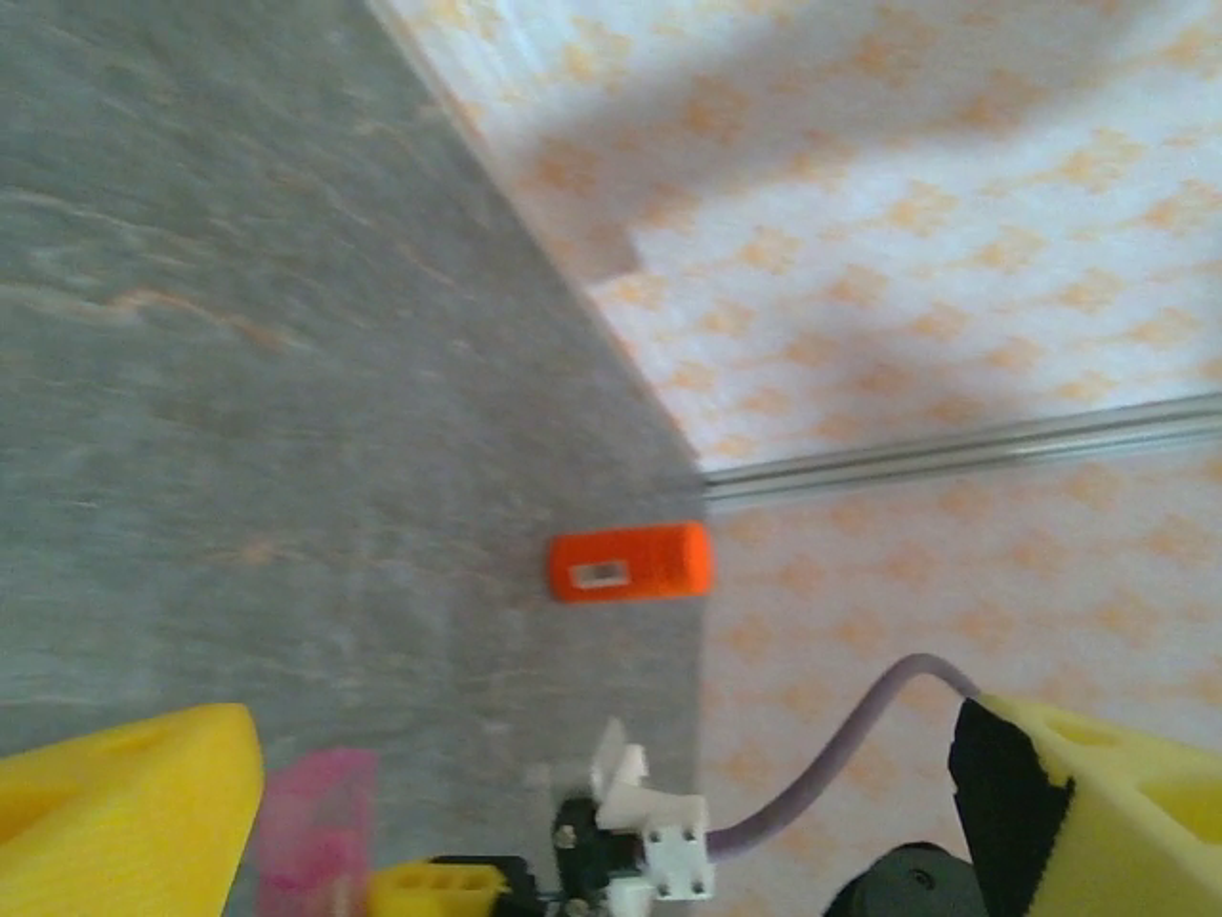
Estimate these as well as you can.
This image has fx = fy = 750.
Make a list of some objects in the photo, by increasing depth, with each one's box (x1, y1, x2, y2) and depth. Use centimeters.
- pink translucent plastic object: [254, 749, 376, 917], 22.5 cm
- orange bottle: [548, 522, 714, 602], 50.7 cm

